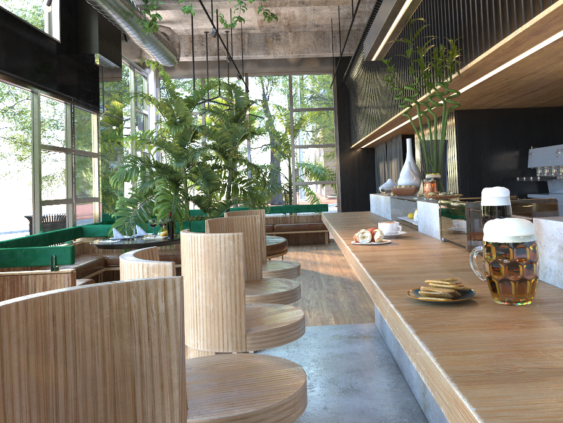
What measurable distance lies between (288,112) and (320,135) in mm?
876

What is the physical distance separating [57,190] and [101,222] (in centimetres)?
75

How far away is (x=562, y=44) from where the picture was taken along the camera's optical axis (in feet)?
9.49

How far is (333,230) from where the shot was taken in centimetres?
306

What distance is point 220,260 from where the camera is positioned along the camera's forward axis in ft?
7.53

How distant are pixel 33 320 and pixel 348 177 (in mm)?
10967

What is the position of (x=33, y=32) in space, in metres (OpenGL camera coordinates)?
(-2.94, 2.13, -6.57)

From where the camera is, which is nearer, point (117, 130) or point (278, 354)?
point (278, 354)

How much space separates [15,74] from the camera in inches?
243

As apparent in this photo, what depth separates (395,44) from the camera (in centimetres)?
611

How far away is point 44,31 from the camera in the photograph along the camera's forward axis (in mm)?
6792

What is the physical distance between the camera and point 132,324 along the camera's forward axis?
1.20 m

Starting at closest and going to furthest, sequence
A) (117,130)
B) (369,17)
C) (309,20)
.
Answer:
(369,17)
(117,130)
(309,20)

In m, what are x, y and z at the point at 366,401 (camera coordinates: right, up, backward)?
(0.45, -1.00, -2.99)

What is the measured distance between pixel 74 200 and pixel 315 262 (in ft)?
12.5

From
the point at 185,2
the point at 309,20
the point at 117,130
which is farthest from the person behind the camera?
the point at 309,20

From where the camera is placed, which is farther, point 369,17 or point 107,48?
point 107,48

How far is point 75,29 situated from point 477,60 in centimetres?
632

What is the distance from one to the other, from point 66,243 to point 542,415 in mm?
7634

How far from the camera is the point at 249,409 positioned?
5.02 feet

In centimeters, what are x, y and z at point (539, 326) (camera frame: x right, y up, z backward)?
(44, -20, -93)

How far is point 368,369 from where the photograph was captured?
11.4ft
